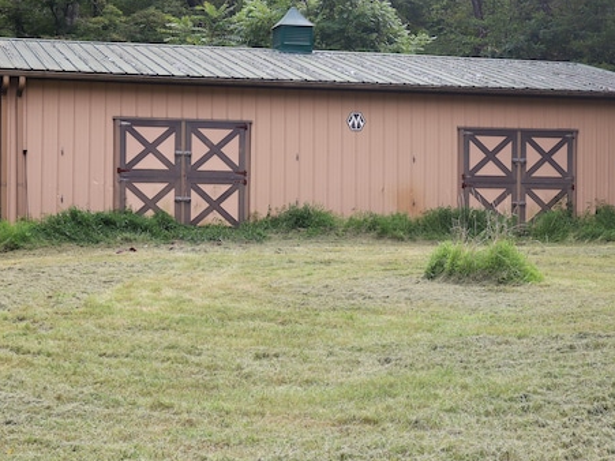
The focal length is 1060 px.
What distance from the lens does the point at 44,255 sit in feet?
42.8

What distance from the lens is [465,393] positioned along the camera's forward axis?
591cm

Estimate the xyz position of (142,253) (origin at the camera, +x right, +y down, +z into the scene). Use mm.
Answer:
(-2060, 282, 13196)

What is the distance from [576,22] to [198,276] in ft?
79.0

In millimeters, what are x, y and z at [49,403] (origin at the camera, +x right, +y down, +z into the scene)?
(-1422, 953, 5823)

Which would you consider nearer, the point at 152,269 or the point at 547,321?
the point at 547,321

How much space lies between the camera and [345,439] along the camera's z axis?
5.15 meters

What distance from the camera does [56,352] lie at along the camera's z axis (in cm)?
711

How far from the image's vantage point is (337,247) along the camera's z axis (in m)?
14.2

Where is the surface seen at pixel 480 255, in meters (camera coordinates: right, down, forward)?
(1.65, 0.24, 10.21)

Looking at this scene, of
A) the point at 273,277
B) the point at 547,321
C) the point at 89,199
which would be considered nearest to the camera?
the point at 547,321

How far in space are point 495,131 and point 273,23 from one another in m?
10.4

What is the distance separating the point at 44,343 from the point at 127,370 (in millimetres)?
1031

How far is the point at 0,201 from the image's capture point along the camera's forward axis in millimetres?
15197

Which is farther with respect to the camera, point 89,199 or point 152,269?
point 89,199

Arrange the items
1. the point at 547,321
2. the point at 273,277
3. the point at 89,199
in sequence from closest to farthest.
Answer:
1. the point at 547,321
2. the point at 273,277
3. the point at 89,199

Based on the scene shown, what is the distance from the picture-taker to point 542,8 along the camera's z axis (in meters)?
35.0

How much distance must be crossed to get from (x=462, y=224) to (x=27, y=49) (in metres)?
7.39

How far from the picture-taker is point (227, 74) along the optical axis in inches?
636

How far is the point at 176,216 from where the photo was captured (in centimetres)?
1595

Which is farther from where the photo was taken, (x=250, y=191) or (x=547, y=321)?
(x=250, y=191)

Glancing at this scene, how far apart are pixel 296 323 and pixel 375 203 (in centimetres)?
889

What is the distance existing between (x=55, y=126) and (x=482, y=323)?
30.0 feet
